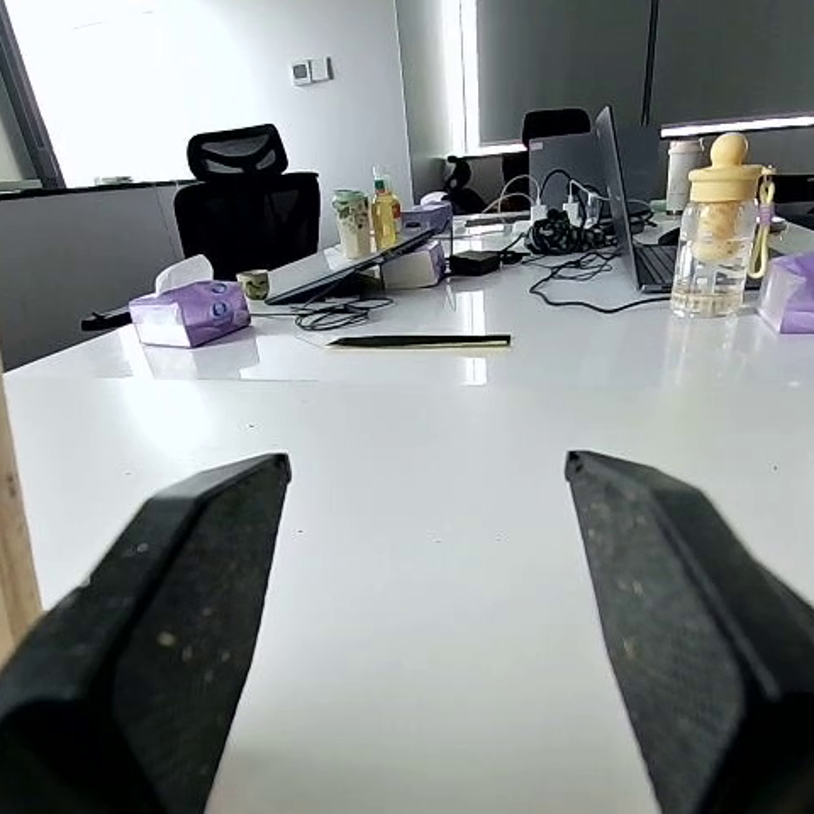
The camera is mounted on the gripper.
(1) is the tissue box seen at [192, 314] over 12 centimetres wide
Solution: no
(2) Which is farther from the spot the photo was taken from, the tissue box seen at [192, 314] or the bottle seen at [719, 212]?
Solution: the tissue box
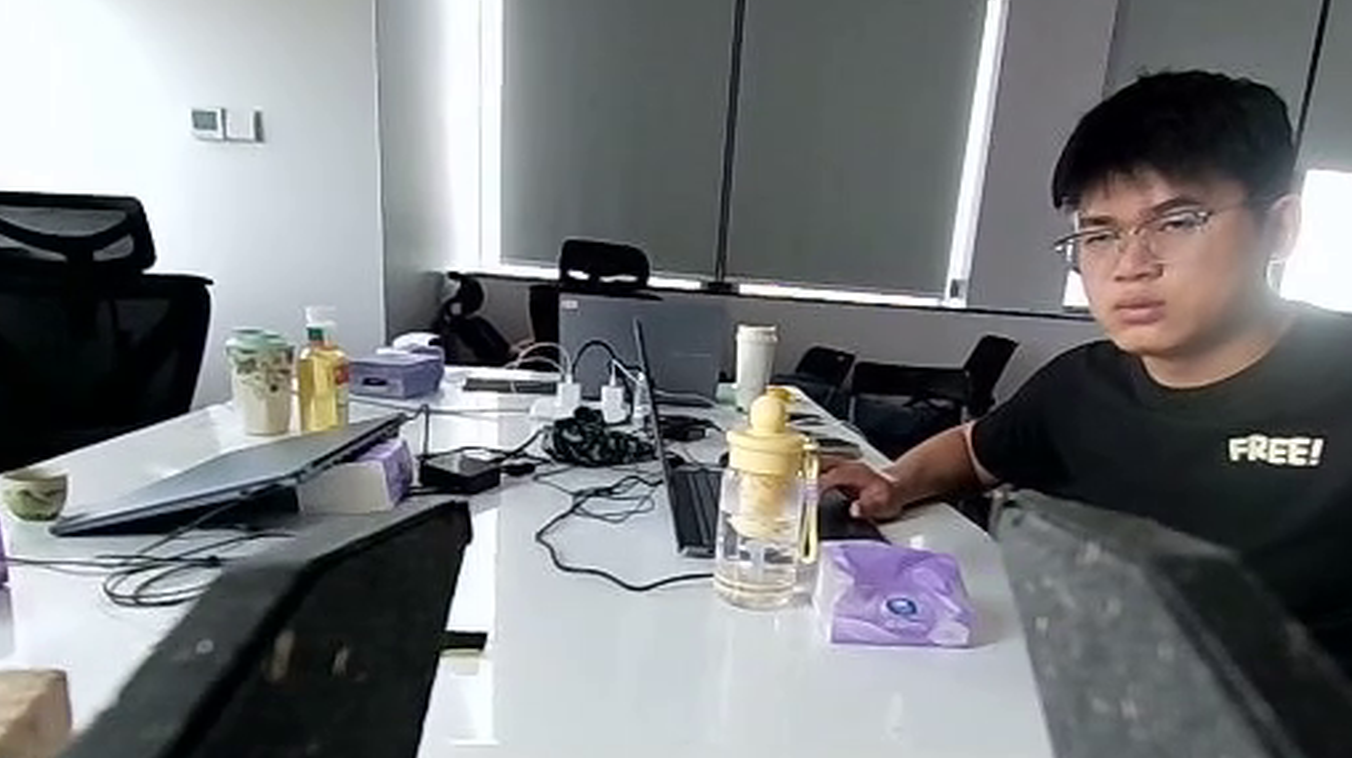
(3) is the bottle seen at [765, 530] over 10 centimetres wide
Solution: no
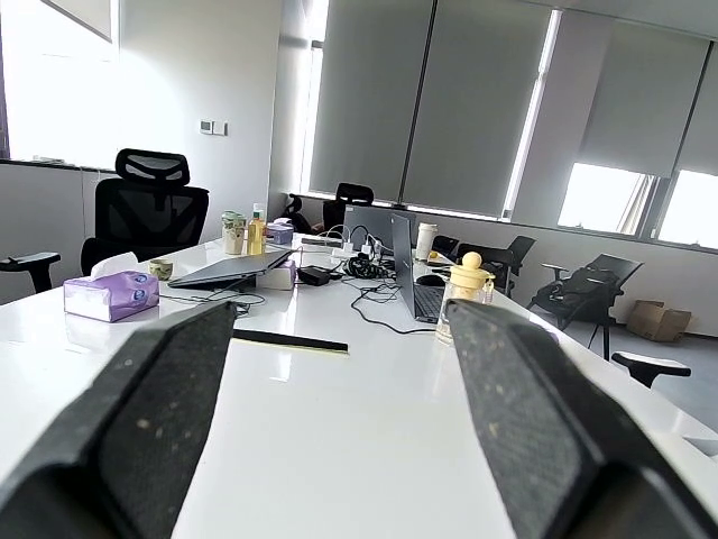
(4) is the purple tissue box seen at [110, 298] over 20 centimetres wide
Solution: no
